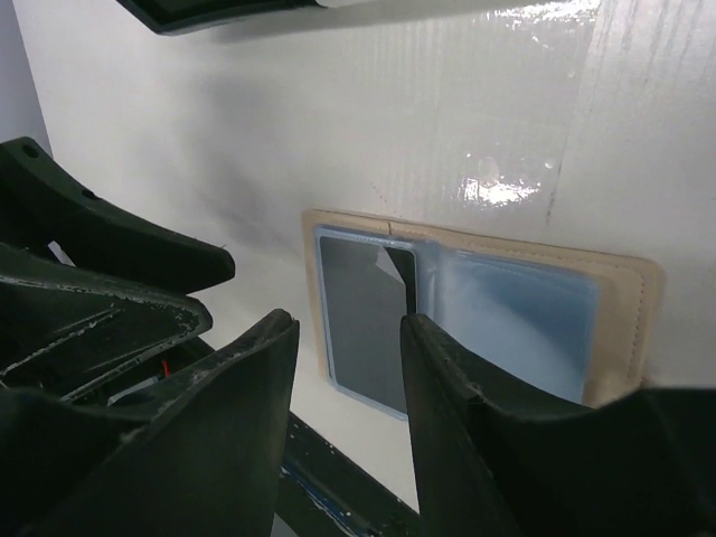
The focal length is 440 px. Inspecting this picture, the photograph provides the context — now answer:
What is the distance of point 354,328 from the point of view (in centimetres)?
22.5

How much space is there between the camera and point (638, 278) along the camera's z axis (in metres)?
0.14

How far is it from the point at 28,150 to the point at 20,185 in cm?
2.0

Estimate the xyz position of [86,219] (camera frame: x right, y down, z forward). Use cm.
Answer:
(-13.0, -2.2, 21.1)

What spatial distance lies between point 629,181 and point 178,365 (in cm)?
39.1

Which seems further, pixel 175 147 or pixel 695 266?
pixel 175 147

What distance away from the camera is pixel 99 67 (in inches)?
14.19

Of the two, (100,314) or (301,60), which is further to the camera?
(301,60)

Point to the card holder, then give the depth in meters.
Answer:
(503, 308), 0.166 meters

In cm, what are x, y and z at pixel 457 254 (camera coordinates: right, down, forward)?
(4.1, -0.4, 17.7)

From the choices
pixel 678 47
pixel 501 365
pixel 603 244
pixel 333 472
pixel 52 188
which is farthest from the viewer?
pixel 333 472

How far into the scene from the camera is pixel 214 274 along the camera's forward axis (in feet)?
0.74

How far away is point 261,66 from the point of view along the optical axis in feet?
0.74

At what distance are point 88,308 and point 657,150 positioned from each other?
20.7 cm

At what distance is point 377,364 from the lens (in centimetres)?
22.1

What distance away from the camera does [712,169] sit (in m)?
0.12

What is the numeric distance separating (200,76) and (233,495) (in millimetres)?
254

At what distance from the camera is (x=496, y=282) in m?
0.17
